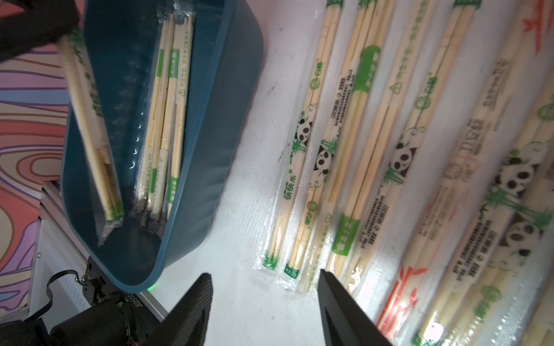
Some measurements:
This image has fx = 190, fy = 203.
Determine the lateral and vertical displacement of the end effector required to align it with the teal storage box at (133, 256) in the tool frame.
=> left: 128 millimeters, then down: 59 millimeters
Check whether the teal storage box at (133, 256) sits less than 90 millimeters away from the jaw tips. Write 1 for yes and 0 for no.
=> 0
